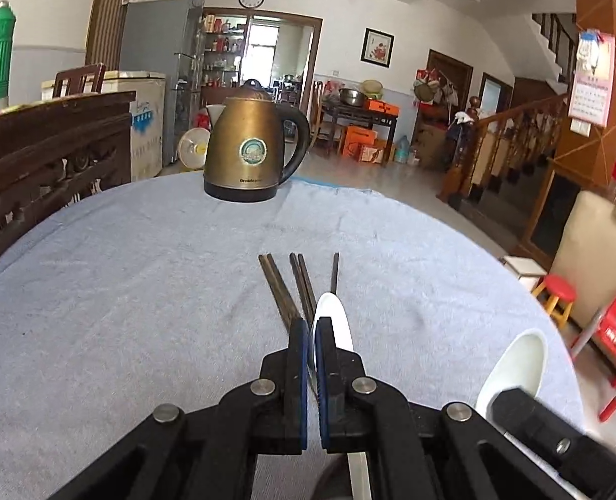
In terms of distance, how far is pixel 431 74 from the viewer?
4.158m

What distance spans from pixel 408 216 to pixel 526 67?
228.36 inches

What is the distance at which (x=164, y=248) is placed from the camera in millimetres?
386

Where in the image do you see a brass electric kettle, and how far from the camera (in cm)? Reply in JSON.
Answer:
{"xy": [250, 149], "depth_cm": 53.2}

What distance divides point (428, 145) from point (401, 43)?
173.9 centimetres

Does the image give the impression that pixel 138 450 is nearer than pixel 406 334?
Yes

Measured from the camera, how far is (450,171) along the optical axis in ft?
9.869

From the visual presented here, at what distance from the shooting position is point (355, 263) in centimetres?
43.3

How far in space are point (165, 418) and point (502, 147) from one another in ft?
11.927

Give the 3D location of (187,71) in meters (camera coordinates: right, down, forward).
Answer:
(-1.230, -1.836, 2.596)

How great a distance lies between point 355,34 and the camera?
3763 millimetres

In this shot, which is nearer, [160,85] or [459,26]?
[160,85]

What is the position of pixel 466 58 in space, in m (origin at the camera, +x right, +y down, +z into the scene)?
(2.763, -3.317, 4.042)

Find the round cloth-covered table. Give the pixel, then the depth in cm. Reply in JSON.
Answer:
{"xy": [106, 305], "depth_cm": 27.4}

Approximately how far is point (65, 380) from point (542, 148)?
4.190 meters

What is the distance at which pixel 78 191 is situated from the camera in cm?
54.4

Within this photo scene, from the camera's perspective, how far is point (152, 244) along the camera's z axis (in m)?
0.390

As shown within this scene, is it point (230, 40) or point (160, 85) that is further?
point (230, 40)

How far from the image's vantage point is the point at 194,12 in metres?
2.222

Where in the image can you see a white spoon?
(336, 313)
